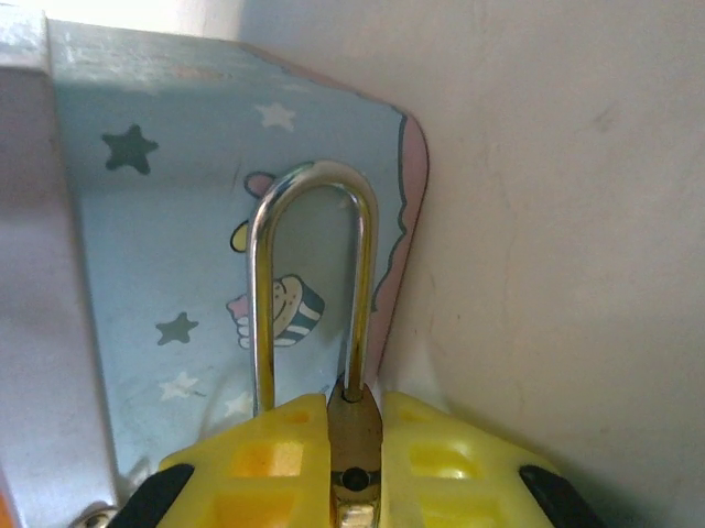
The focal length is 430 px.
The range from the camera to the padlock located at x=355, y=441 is 3 inches.
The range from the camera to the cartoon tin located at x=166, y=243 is 2 inches.
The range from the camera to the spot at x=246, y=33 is 6 inches.
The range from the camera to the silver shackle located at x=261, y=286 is 3 inches.
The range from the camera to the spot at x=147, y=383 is 3 inches.
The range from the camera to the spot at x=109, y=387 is 3 inches.
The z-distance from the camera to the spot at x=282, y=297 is 3 inches.
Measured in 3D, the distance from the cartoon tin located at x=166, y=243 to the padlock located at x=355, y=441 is 2 inches.
